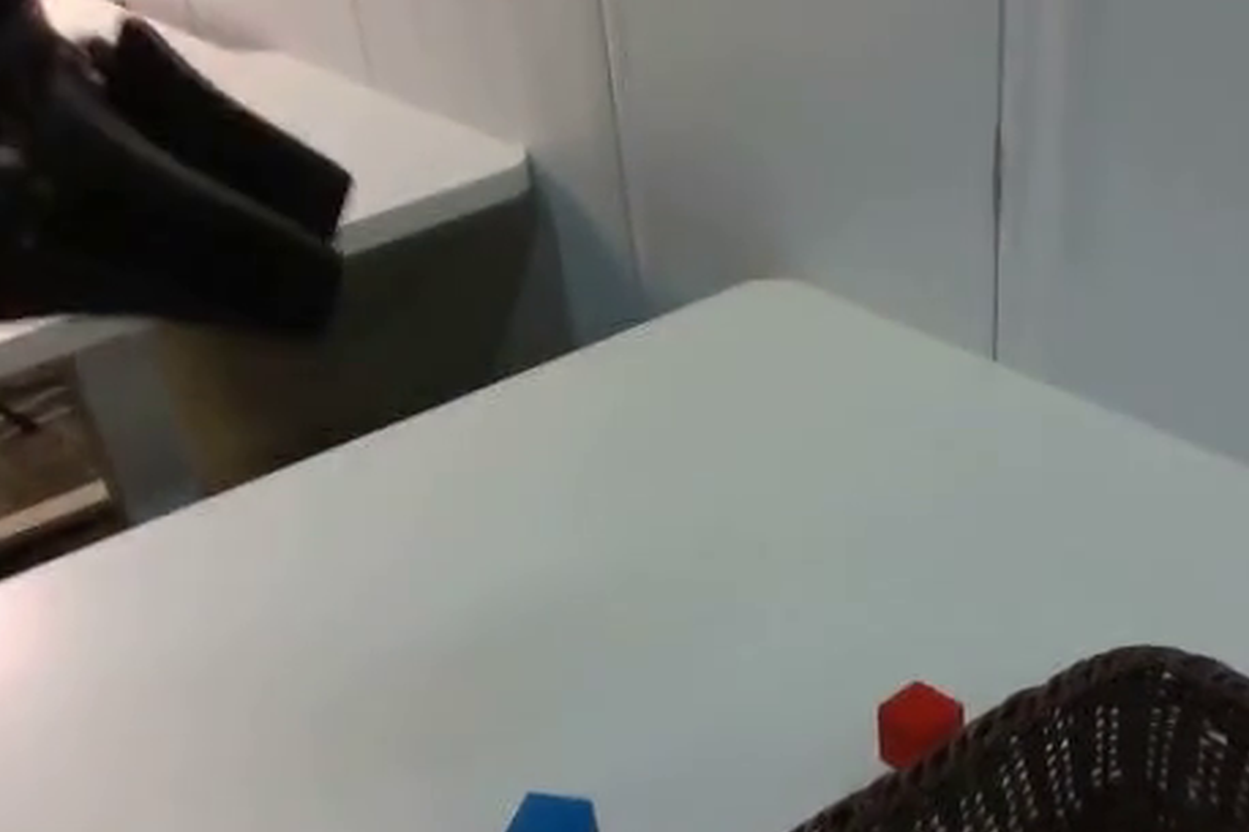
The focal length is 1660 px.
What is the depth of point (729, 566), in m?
0.878
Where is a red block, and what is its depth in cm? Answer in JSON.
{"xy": [923, 713], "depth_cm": 72.1}
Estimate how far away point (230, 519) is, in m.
0.943
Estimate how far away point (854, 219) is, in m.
1.092
